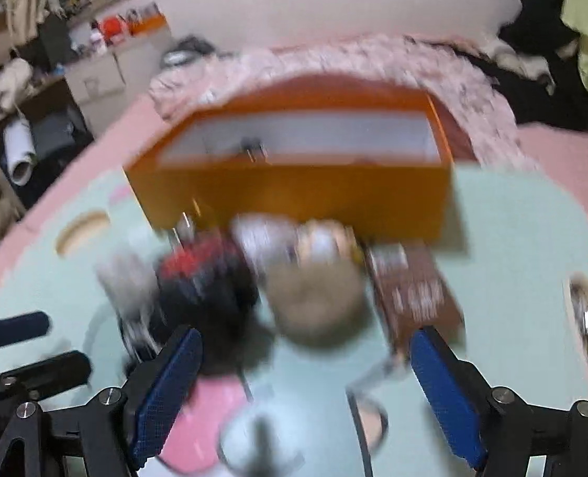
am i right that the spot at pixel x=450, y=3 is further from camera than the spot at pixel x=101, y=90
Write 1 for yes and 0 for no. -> 0
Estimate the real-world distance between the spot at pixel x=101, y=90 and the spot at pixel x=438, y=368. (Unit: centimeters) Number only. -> 156
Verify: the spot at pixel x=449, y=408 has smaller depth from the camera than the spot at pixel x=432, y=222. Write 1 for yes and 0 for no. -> 1
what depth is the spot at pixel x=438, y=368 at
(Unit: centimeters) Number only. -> 8
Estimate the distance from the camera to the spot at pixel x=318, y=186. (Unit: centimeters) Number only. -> 20
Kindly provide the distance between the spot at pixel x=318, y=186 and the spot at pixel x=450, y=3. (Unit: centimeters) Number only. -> 128
